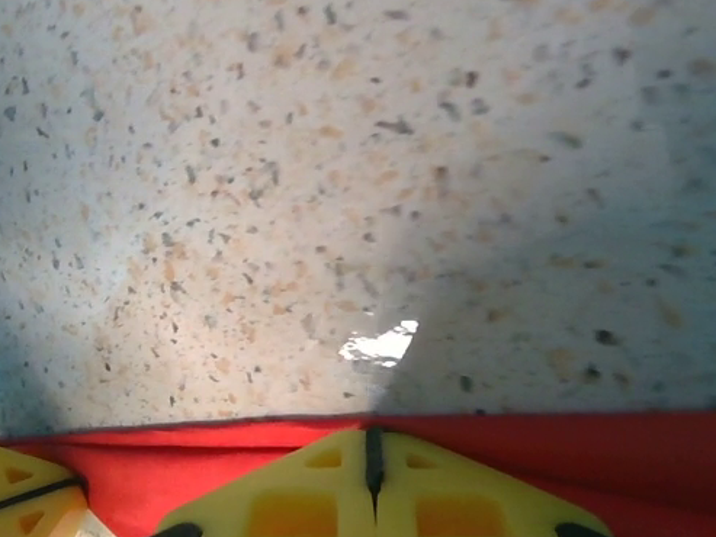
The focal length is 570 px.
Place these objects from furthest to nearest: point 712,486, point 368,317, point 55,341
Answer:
point 55,341 > point 368,317 > point 712,486

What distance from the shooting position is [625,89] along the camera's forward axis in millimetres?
60

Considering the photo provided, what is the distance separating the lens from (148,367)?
126 millimetres

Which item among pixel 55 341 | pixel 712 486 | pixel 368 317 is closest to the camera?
pixel 712 486

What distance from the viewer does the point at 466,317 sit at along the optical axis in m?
0.079

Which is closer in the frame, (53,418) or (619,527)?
(619,527)

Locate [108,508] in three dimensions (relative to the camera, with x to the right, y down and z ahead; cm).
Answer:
(-6.7, 6.4, 15.4)

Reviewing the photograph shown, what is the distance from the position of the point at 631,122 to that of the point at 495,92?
1.6 cm

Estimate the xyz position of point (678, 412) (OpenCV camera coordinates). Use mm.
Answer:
(38, 17, 67)

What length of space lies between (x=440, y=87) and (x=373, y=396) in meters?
0.049

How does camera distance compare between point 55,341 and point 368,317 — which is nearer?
point 368,317

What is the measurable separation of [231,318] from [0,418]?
121mm

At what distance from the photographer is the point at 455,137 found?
2.84 inches

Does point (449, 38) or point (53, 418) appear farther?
point (53, 418)

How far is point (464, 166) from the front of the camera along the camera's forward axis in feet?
0.239

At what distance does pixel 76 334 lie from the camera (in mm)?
139

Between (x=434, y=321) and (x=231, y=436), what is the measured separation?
0.183 ft

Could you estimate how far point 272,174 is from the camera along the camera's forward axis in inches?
3.56

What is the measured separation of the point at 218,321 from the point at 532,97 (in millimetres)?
70

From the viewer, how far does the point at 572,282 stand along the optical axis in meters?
0.070

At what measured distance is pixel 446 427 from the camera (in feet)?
0.279

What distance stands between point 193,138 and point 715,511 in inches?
3.69

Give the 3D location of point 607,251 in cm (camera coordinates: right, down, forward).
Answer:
(3.0, -0.2, 6.6)
